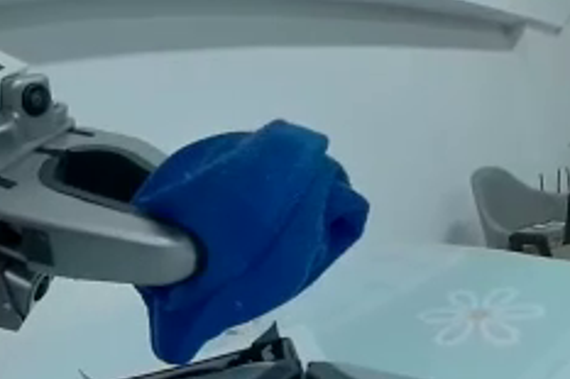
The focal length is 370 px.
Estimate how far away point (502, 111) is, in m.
1.75
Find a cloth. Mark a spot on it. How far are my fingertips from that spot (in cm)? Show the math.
Where the fingertips would meet: pixel (288, 350), depth ≈ 10.7 cm
Cloth: pixel (270, 209), depth ≈ 13.9 cm
Ahead = object depth - fingertip depth = 13.9 - 10.7 = 3.2 cm
Right of the fingertips ≈ -0.9 cm
Down from the fingertips ≈ -4.1 cm
Distance = sqrt(ahead^2 + right^2 + down^2) = sqrt(3.2^2 + (-0.9)^2 + (-4.1)^2) = 5.3 cm
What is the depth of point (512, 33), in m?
1.89
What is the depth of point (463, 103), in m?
1.54
